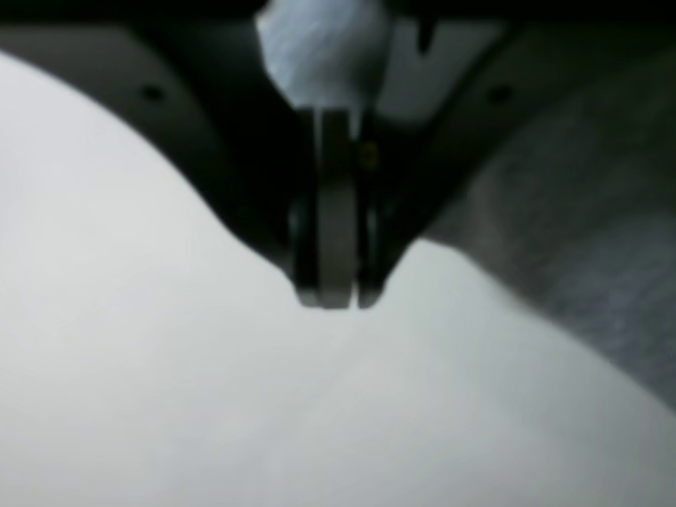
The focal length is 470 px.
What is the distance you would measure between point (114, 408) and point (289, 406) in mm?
67

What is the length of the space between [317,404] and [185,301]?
0.065 metres

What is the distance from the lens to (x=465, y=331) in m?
0.183

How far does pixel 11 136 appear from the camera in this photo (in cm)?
15.7

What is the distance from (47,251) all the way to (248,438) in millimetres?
104

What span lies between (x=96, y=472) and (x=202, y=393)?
0.176 feet

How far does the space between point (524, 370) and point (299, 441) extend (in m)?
0.092

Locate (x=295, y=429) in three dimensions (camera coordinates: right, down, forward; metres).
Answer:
(-0.017, 0.070, 0.193)

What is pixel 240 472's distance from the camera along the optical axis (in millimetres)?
196

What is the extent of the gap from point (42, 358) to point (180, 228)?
0.073 meters

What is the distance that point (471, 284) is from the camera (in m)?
0.178

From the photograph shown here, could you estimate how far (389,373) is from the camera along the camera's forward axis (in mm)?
188

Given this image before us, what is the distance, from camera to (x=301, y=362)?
18.5cm

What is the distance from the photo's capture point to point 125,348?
180 millimetres

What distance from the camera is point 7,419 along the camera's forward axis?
0.185 meters

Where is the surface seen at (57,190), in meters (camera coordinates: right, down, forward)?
(-0.097, -0.022, 0.162)

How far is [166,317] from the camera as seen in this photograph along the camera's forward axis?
178 mm

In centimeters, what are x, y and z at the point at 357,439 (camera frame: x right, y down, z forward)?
(0.8, 7.4, 19.5)
